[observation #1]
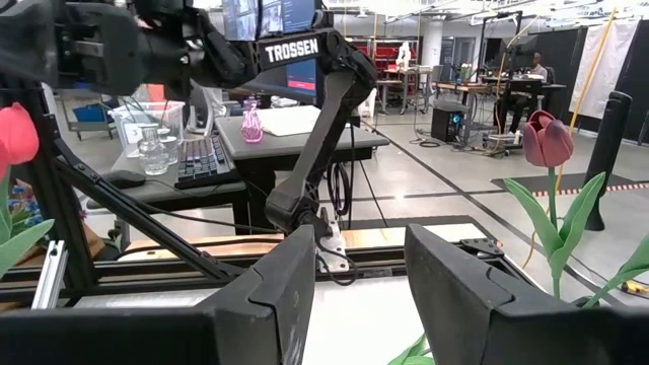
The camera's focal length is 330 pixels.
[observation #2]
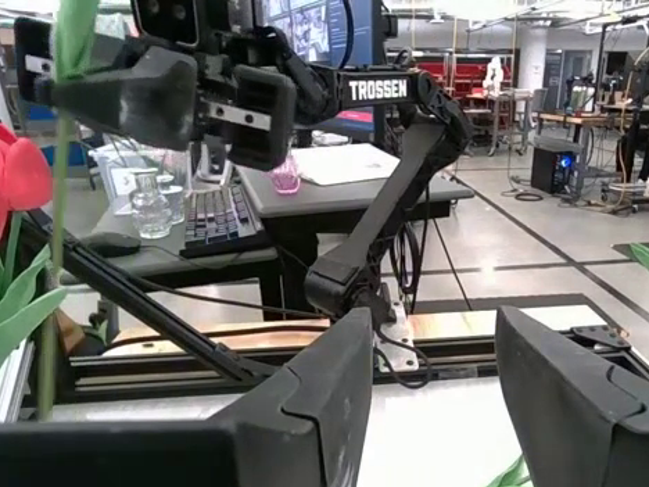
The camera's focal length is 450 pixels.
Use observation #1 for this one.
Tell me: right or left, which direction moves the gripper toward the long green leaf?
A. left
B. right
B. right
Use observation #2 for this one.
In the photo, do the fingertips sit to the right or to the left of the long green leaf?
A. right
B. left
A. right
